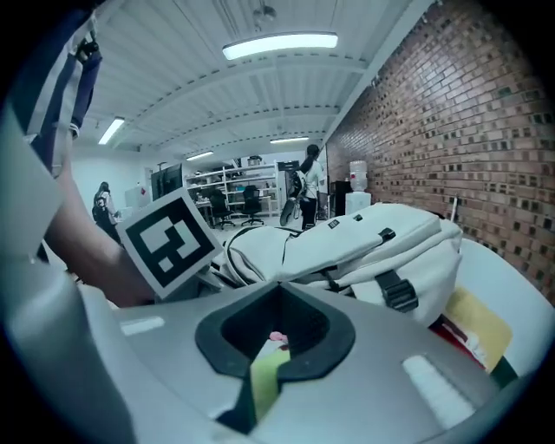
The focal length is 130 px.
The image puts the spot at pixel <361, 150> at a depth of 1.85 meters.
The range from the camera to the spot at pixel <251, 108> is 2.46 meters.
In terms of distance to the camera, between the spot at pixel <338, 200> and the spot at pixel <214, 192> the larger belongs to the spot at pixel <214, 192>.
